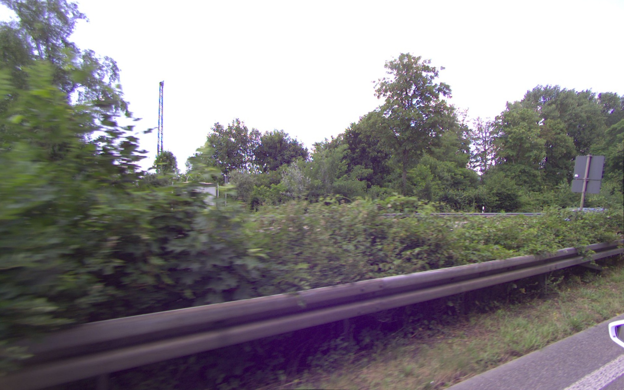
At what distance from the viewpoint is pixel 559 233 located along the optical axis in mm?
6040

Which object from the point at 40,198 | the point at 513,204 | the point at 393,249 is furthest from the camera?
the point at 513,204

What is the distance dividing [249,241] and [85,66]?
1661mm

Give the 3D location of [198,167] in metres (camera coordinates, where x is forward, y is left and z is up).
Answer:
(2.84, 1.03, 0.26)

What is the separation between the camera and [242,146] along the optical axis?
4267 cm

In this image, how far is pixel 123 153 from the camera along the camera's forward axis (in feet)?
7.86

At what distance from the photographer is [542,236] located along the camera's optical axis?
213 inches

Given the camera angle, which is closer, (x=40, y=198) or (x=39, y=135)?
(x=40, y=198)

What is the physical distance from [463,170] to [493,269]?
174 feet

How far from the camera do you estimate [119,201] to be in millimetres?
2196

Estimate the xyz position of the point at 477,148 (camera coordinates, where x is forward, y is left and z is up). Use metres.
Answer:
(67.00, -34.13, 9.91)

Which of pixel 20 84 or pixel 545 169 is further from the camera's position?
pixel 545 169

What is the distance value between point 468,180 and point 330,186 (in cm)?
3646

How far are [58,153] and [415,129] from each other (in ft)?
81.9

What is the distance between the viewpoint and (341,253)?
10.4 ft

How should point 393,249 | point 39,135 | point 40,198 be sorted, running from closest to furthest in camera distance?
point 40,198
point 39,135
point 393,249

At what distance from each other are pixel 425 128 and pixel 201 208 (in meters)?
30.0

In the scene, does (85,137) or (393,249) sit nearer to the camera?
(85,137)

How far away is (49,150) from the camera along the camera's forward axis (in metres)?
2.22

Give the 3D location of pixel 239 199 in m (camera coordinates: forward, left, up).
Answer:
(2.91, 0.68, -0.02)

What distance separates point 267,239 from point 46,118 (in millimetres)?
1956

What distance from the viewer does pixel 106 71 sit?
236cm

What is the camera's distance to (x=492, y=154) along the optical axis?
210ft
